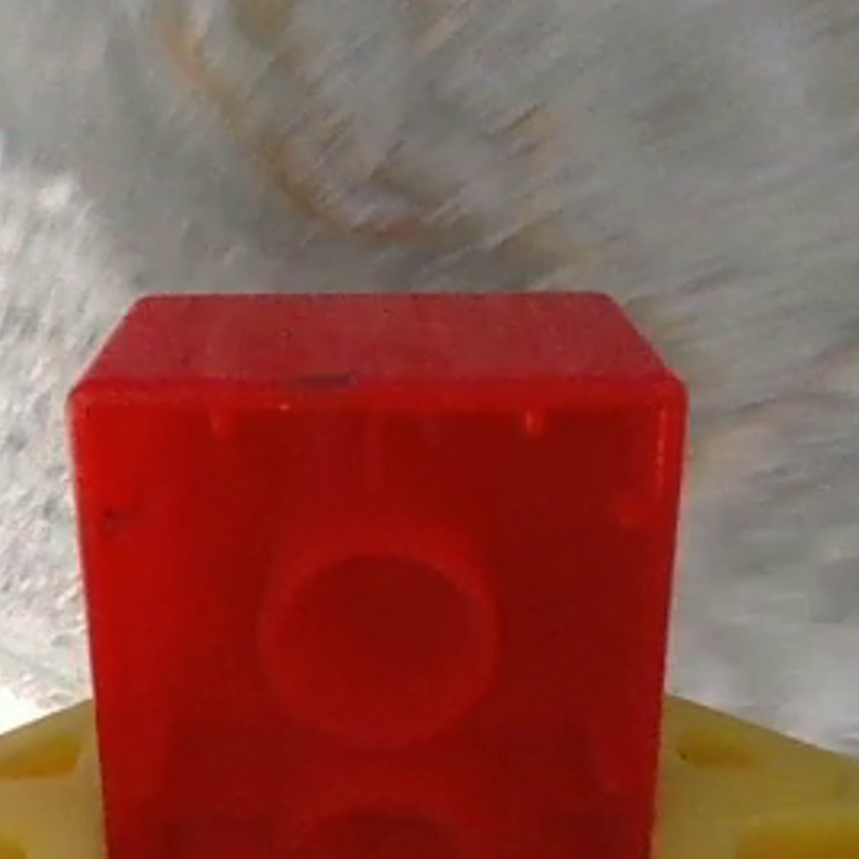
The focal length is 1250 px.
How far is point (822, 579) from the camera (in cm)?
12.9
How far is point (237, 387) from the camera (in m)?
0.060
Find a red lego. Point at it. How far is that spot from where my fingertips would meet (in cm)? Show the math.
Where the fingertips would meet: at (376, 764), depth ≈ 9.3 cm
Red lego: at (381, 515), depth ≈ 6.1 cm
Forward = object depth - fingertip depth = 6.1 - 9.3 = -3.2 cm
Right of the fingertips ≈ 0.0 cm
Down from the fingertips ≈ -2.5 cm
Straight-line distance = √(forward² + right² + down²) = √((-3.2)² + 0.0² + (-2.5)²) = 4.1 cm
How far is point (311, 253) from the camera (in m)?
0.121
